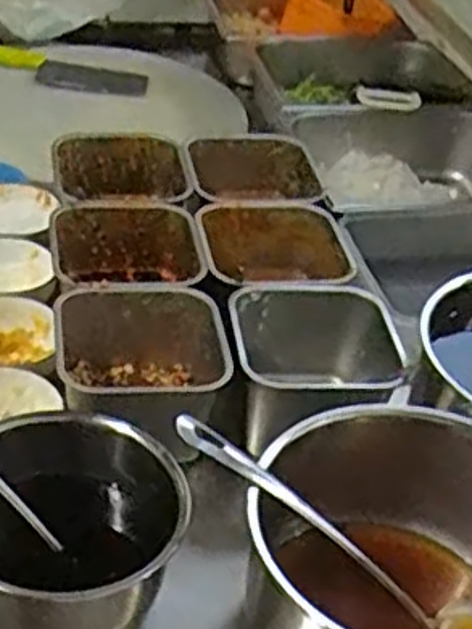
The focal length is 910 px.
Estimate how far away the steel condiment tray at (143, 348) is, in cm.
87.9
